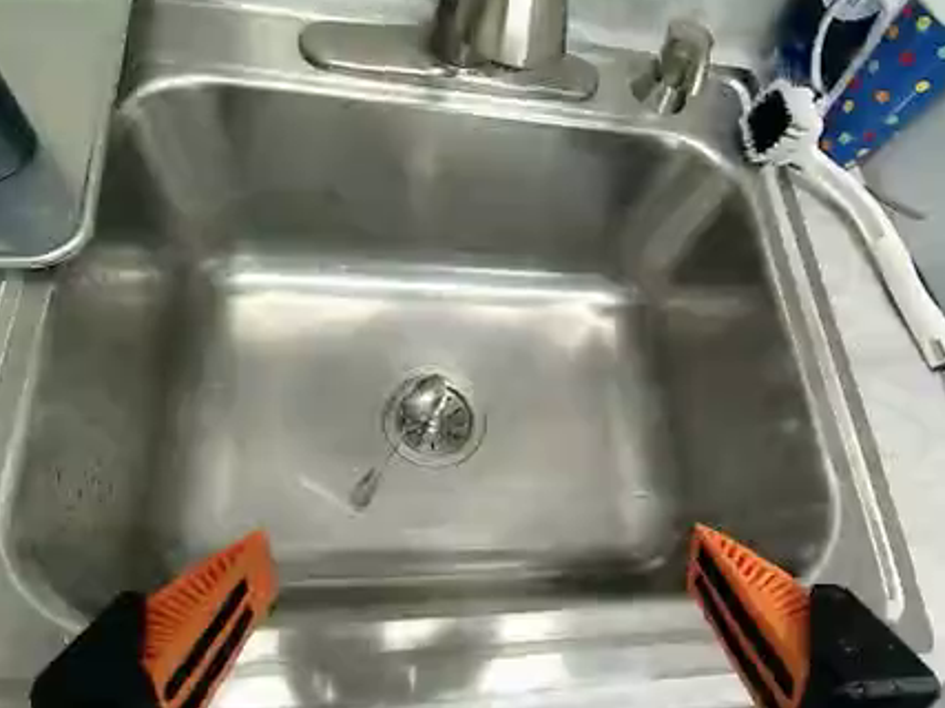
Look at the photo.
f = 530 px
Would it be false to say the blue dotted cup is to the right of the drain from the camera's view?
No.
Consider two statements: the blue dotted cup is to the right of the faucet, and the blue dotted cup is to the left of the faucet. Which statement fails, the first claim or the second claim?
The second claim.
